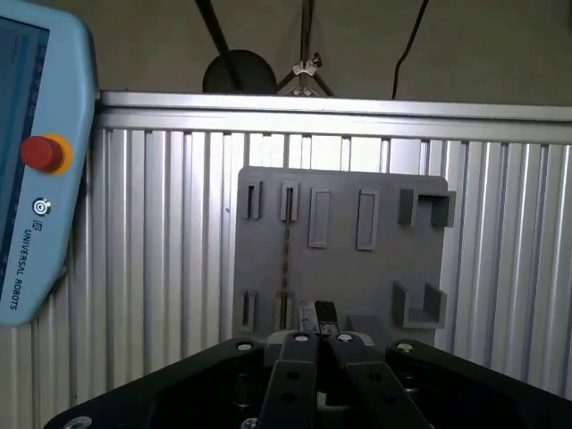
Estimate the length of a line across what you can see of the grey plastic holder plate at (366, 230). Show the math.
True span: about 20.5 cm
Edges: (236, 250), (440, 260)
Span in pixels = sqrt((440 - 236)^2 + (260 - 250)^2) = 204 px
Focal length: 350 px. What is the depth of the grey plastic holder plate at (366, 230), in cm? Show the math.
Depth = focal length * true span / span in pixels = 350 * 20.5 / 204 = 35.2 cm
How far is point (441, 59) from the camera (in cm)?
110.6
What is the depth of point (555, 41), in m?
1.101
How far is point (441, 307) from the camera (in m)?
0.321
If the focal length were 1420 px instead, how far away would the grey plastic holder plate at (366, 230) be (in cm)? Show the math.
Depth = focal length * true span / span in pixels = 1420 * 20.5 / 204 = 142.7 cm
